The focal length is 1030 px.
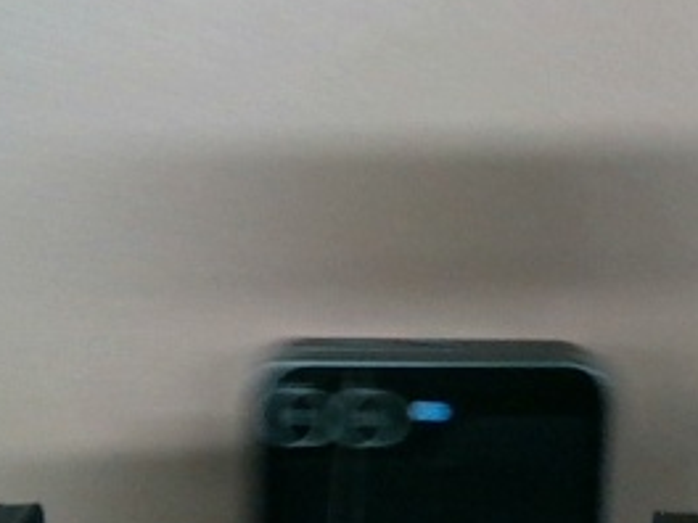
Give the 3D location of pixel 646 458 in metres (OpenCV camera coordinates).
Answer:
(0.062, 0.041, 0.216)

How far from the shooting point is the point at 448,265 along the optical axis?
20.7cm

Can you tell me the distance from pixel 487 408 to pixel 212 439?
5.8 cm

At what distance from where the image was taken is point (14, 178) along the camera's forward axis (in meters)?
0.20

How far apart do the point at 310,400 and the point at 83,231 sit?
0.06 metres

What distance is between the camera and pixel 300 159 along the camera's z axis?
7.96 inches

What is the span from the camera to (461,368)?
19.7 cm

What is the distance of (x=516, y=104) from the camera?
0.652 ft

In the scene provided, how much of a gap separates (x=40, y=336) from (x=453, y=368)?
8.3 cm

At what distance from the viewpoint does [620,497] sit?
0.22 m

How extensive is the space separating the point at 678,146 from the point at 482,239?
0.04 metres

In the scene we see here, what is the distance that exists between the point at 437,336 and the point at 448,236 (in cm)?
2.1

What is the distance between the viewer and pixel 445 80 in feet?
0.65

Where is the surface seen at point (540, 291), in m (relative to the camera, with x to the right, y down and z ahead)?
(0.039, 0.006, 0.208)

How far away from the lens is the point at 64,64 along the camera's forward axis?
0.652 feet

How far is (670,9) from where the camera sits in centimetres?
19.4

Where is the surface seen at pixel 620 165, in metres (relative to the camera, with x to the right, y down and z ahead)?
(0.054, -0.019, 0.202)

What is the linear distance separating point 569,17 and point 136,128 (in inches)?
3.45
